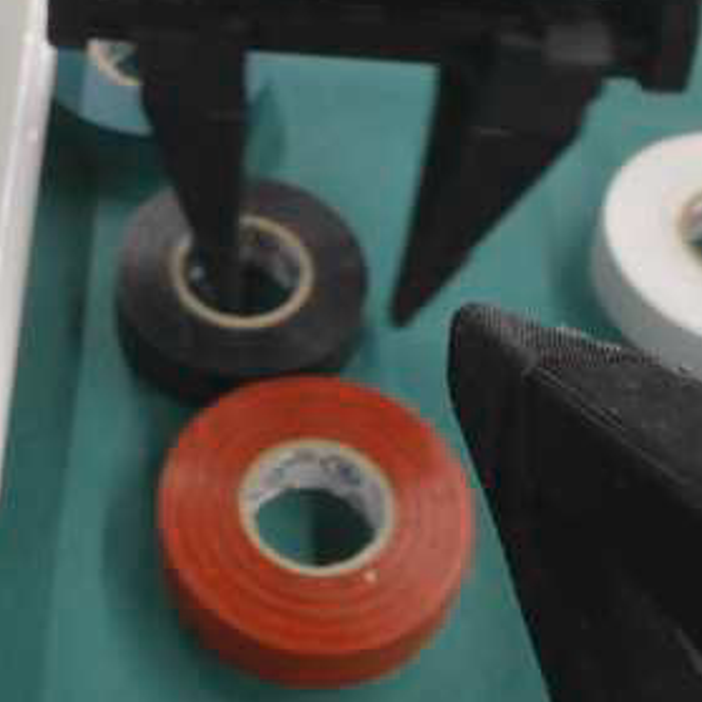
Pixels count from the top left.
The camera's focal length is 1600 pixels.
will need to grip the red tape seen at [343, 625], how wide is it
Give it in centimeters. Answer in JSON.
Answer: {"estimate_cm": 7.2}
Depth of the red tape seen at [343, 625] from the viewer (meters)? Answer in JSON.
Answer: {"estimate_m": 0.355}
